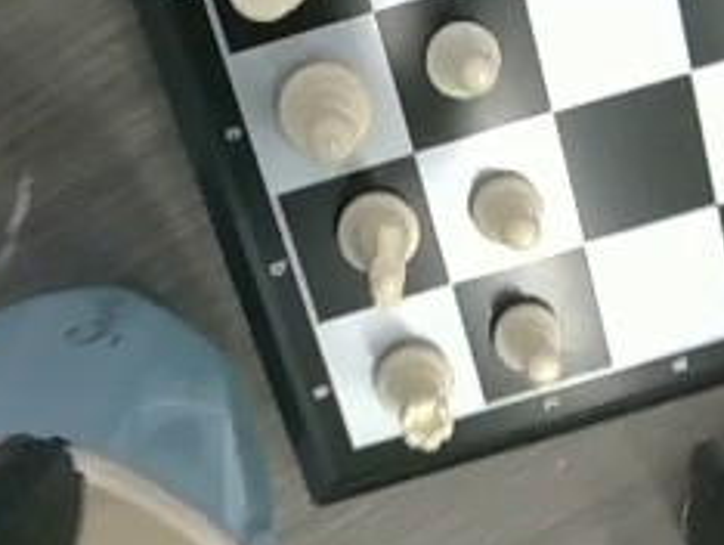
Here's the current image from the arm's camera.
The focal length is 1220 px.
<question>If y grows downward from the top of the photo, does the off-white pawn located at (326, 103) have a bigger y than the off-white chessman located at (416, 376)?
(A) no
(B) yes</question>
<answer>(A)</answer>
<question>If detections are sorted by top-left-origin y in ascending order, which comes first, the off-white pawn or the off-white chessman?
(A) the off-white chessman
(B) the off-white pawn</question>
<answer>(B)</answer>
